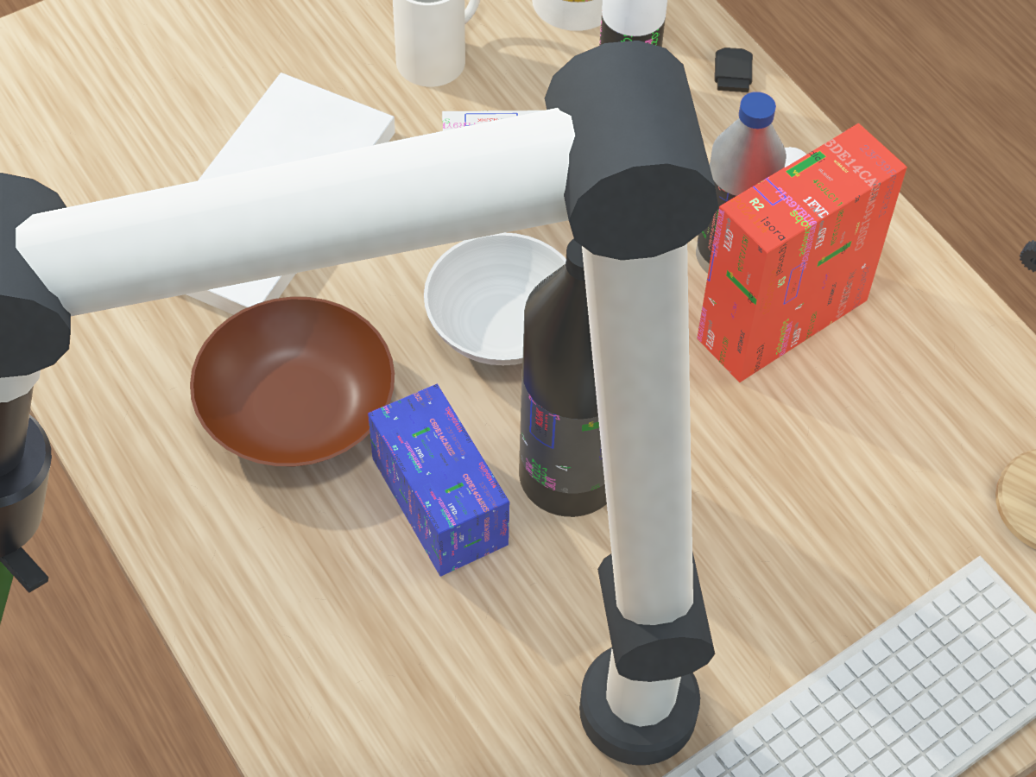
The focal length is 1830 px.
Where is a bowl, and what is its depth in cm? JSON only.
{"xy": [291, 381], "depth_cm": 162.1}
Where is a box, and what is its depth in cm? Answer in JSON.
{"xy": [439, 479], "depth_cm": 148.6}
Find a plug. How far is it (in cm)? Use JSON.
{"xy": [733, 69], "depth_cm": 182.4}
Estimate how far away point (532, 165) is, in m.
0.861
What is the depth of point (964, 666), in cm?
146.6
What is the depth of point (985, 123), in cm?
300.7
